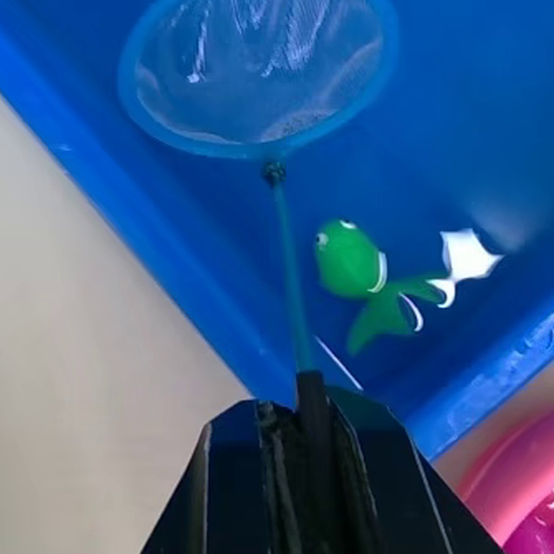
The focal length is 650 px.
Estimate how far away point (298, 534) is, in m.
0.07
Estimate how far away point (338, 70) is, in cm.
17.5
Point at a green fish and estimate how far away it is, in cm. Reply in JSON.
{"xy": [353, 265], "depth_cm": 18.6}
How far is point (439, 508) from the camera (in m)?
0.07
